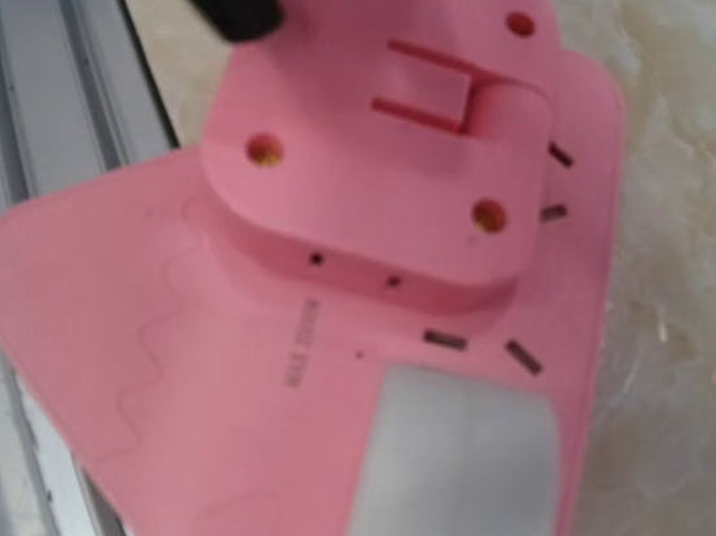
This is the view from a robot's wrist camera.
Input: Distance between the spot at x=648, y=58 and the spot at x=342, y=351 please
Give it in inches. No need to be exact. Write numbers in words.
Output: five inches
Input: Depth to the spot at x=355, y=17, please. Give it in inches. No need to be exact. Write numbers in words.
Output: four inches
Input: The spot at x=475, y=446 from the spot at x=71, y=20, distance? Give it in inches. No need to be exact. Write numbers in words.
Output: eight inches
Input: Guess how far the spot at x=475, y=446 is from the lens. Give it in inches. No need to be exact. Write numbers in words.
Output: two inches
Input: Depth reading at the spot at x=338, y=472? Give it in inches. No need to be exact. Write numbers in words.
Output: four inches
Input: Pick the nearer of the spot at x=648, y=58 and the spot at x=100, y=426.
Output: the spot at x=100, y=426
Input: Need depth of the spot at x=342, y=351 from the camera. Give it in inches. No need to be exact. Write numbers in words.
Output: four inches
